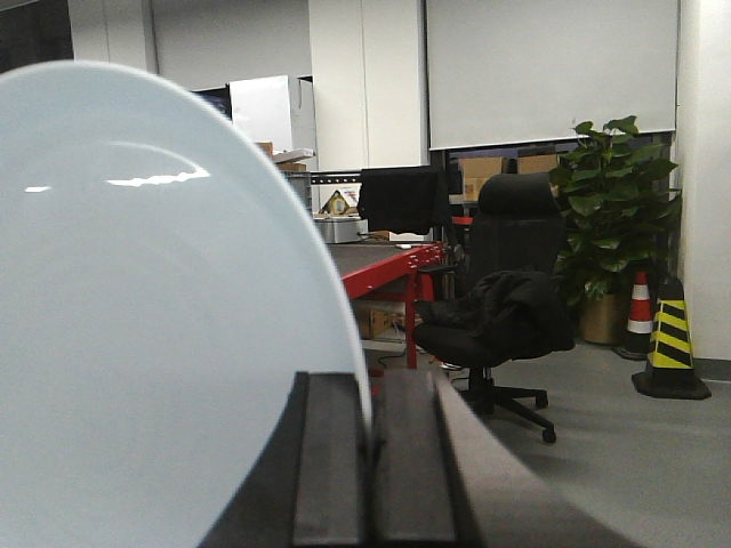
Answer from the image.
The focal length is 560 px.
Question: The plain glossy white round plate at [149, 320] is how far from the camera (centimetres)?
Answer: 15.0 cm

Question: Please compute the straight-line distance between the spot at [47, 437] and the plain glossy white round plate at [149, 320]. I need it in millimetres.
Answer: 46 mm

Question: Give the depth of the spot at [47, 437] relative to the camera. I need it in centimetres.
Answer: 15.7 cm

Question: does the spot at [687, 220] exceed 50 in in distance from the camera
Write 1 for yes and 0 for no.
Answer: 1

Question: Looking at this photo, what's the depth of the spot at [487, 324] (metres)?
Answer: 2.150 m

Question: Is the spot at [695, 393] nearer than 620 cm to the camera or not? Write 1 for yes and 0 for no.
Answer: 1

